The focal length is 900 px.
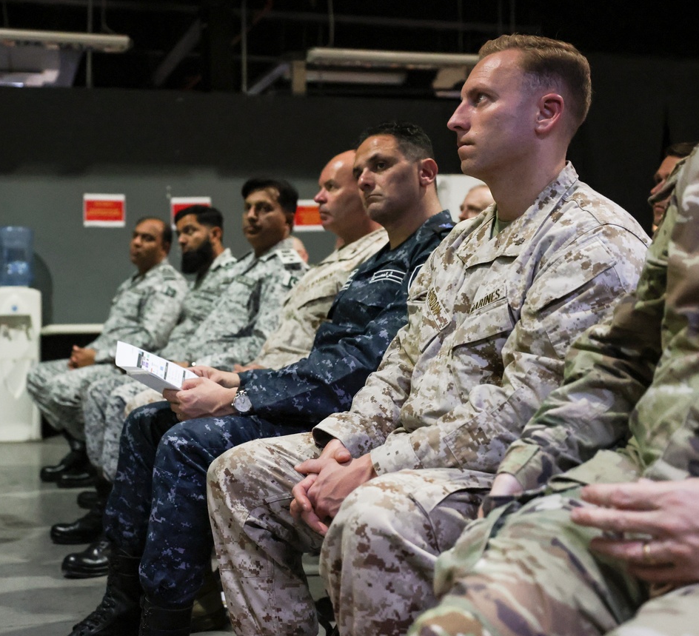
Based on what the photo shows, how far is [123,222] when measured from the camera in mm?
7106

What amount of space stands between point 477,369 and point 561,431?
38 cm

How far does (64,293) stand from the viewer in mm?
7033

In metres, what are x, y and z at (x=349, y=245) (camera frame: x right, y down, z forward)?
(0.00, -0.25, 3.06)

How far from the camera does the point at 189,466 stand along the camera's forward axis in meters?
2.19

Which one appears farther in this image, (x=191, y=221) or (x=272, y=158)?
(x=272, y=158)

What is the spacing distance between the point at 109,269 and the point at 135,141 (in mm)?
1045

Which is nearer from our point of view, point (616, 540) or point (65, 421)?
point (616, 540)

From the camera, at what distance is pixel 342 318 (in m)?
2.51

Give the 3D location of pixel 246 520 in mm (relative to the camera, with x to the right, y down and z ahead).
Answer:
(-226, 444, 1969)

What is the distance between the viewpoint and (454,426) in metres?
1.64

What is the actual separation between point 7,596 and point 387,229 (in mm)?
1740

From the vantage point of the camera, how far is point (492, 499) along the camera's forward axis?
1.31 metres

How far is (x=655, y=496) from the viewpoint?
3.54 feet

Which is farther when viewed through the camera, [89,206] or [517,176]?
[89,206]

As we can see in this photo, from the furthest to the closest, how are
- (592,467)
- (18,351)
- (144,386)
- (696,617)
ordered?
1. (18,351)
2. (144,386)
3. (592,467)
4. (696,617)

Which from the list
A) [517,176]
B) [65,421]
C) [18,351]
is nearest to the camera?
[517,176]

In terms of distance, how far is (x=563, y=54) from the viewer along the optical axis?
188 centimetres

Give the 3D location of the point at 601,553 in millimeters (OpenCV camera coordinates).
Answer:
(309, 288, 1106)

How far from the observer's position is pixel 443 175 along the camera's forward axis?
735 centimetres

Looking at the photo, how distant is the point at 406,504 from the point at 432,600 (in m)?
0.17

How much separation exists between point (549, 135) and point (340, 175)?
1302 mm

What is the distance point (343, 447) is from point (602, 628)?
910mm
